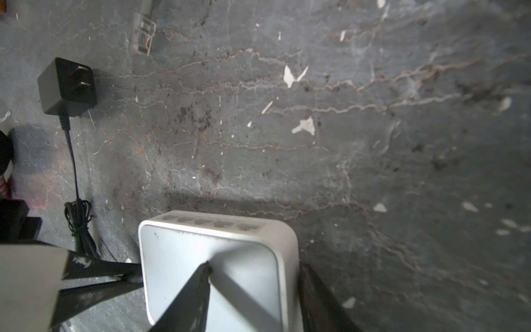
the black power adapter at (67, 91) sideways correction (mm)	left 165
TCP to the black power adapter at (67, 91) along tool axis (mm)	117
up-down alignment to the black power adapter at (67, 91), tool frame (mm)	up 69
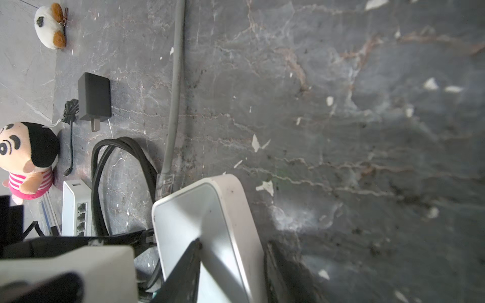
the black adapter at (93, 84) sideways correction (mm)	left 170
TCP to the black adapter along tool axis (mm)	164
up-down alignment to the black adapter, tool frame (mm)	up 63
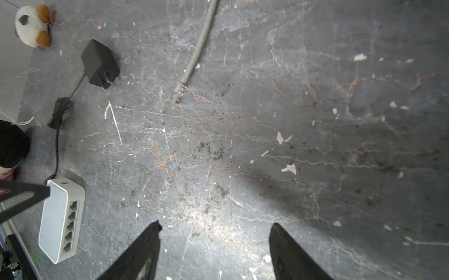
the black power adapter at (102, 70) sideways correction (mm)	left 150
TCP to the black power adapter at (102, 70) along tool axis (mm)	170
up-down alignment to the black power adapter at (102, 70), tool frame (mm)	up 71
